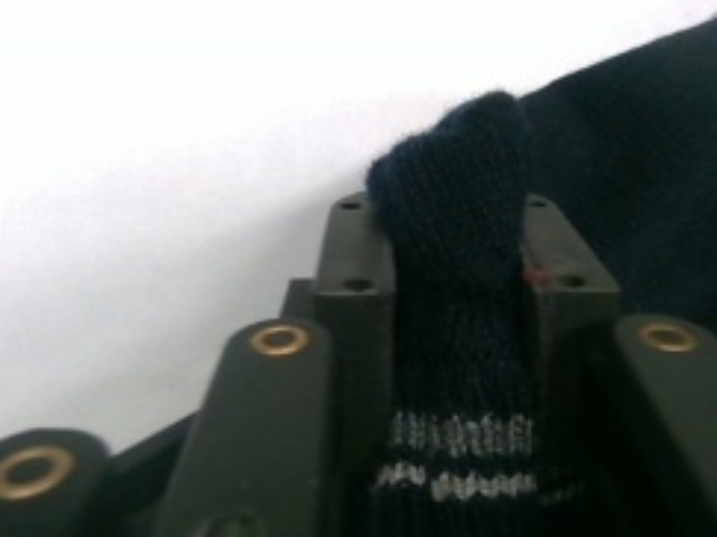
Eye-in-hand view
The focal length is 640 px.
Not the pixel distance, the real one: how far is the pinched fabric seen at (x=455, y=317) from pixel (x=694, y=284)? Just about 7.9 cm.
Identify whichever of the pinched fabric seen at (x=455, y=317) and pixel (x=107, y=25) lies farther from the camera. Pixel (x=107, y=25) is further.
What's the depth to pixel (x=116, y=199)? 11.6 cm.
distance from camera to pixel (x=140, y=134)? Somewhere near 12.1 cm.
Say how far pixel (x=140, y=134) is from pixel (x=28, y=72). Around 2.5 cm.
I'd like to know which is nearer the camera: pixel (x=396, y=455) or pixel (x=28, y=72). That would be pixel (x=396, y=455).
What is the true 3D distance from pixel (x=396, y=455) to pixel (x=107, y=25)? Roughly 10.1 cm.
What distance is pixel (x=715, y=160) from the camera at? Its depth is about 13.8 cm.
